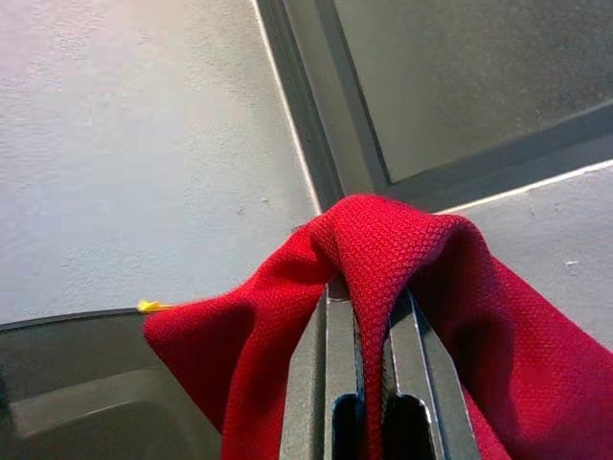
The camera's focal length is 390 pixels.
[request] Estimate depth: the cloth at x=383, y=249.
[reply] Roughly 8.2 centimeters.
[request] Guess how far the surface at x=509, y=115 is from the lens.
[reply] 52.9 centimeters from the camera.
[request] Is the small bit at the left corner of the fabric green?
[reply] No, it's yellow.
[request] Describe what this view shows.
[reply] A red textured cloth hangs draped over metal gripper fingers at the bottom of the view. Behind it is a pale grey surface, with a dark-framed panel at the upper right and a dark, rounded-edged object at the lower left. A small bit of yellow shows by the cloth's left corner.
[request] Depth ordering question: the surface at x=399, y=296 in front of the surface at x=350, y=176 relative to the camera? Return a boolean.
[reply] True
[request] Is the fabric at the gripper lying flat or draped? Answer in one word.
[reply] Draped
